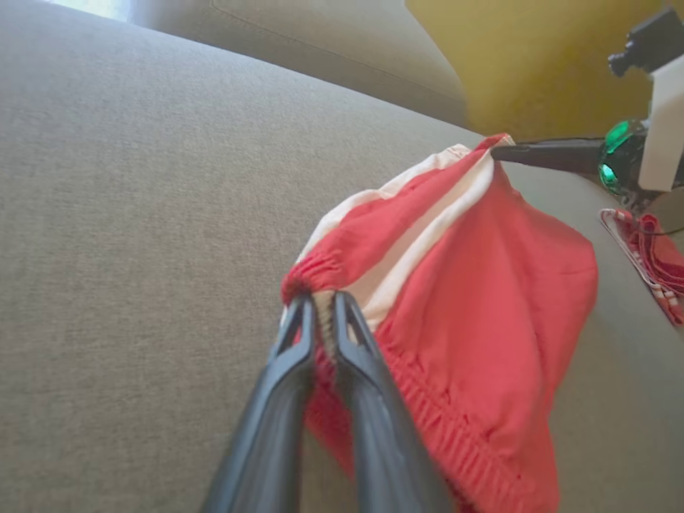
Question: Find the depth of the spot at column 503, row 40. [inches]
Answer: About 28.7in

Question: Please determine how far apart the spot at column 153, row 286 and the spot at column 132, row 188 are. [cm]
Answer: About 5.6cm

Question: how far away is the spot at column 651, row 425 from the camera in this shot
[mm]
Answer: About 274mm

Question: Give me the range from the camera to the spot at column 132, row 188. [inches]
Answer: About 6.5in

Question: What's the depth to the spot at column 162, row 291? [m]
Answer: About 0.142m

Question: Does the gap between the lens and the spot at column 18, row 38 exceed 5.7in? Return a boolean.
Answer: True

